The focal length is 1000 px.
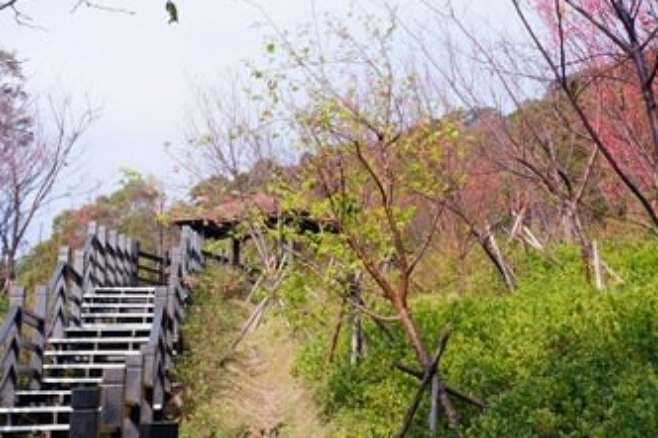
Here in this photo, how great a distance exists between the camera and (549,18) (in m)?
10.7

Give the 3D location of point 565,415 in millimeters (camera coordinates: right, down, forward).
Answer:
(1796, 1485, 7565)

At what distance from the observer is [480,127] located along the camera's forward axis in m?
15.0

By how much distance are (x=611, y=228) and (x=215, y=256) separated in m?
8.86

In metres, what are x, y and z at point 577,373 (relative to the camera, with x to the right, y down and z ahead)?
(2.08, 1.29, 8.30)

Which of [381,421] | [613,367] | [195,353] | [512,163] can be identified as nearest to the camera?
[613,367]

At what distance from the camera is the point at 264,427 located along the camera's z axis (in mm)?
11231

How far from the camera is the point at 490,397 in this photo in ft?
29.4

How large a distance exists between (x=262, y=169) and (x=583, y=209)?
16.7 ft

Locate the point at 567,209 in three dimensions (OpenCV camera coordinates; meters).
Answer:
(3.38, -0.13, 13.92)

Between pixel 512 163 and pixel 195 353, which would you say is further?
pixel 512 163

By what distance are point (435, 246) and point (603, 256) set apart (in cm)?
394

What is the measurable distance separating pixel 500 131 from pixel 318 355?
4925 millimetres

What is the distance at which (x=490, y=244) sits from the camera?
13.2m

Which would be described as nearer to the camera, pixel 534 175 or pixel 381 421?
pixel 381 421

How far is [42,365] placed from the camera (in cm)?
1149

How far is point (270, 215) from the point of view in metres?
12.8

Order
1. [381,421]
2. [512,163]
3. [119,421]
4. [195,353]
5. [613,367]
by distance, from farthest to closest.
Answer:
[512,163]
[195,353]
[381,421]
[613,367]
[119,421]

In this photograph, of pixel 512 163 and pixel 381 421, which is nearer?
pixel 381 421

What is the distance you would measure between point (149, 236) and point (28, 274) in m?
4.83

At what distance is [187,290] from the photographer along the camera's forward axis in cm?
1613

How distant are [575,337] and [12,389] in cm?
545

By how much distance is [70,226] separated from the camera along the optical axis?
33697mm
